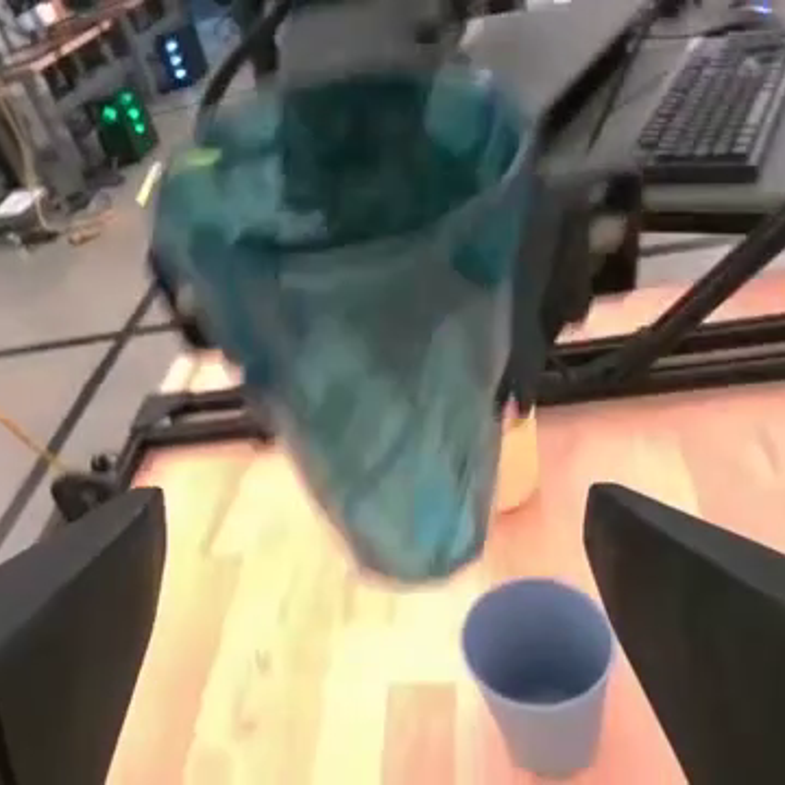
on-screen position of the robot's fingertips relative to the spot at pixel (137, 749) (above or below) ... above
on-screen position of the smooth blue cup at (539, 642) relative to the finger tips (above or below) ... below
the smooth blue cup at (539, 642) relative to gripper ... 0.126 metres to the right, 0.230 metres down, 0.255 metres forward
